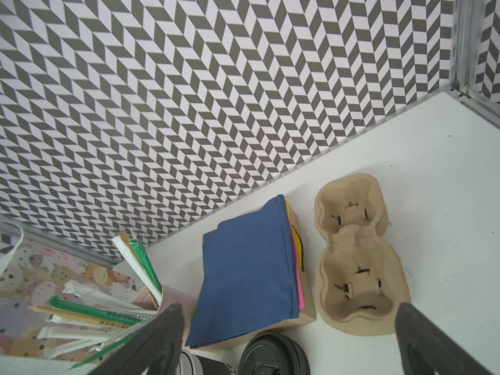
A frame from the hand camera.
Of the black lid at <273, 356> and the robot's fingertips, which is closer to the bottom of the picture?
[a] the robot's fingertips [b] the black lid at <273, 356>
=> [b]
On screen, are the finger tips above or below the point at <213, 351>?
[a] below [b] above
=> [b]
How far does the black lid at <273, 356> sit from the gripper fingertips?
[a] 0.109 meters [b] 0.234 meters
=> [b]
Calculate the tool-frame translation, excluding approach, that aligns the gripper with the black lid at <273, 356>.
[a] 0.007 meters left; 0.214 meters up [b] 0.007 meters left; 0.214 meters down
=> [b]
